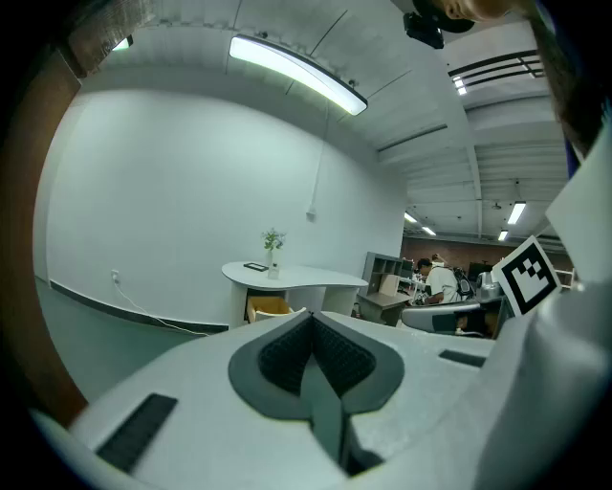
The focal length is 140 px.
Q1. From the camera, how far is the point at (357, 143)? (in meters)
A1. 1.698

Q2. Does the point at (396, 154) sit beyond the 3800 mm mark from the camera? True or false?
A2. false

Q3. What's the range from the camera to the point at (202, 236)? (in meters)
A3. 1.032

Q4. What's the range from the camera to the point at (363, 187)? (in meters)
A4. 1.807

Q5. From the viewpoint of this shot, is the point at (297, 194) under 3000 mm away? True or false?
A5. true

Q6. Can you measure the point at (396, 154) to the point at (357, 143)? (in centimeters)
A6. 58.0

